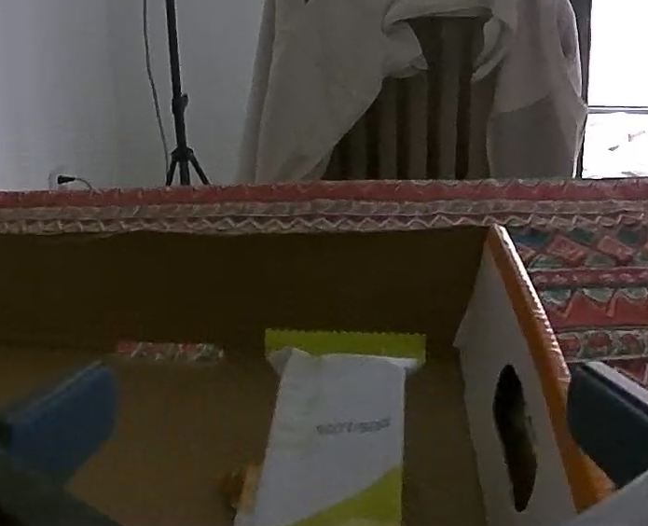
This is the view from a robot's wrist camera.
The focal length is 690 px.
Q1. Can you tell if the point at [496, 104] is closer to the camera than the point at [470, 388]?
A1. no

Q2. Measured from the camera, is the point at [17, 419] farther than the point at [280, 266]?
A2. no

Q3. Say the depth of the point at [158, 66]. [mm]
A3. Approximately 1714mm.

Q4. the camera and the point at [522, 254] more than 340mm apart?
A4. yes

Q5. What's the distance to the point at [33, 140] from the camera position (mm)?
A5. 1442mm, roughly.

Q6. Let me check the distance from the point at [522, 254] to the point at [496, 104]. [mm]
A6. I get 664mm.

